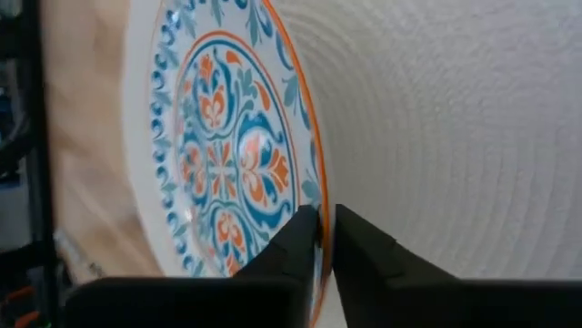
Determine the left-right offset of the plate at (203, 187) from the fingertips. (Unit: centimetres) Round it. Number only. Count right as positive.
Answer: -7
How far does the arm still need to advance before the fingertips are even with the plate (centimetres)? Round it. Number only.
Answer: 9
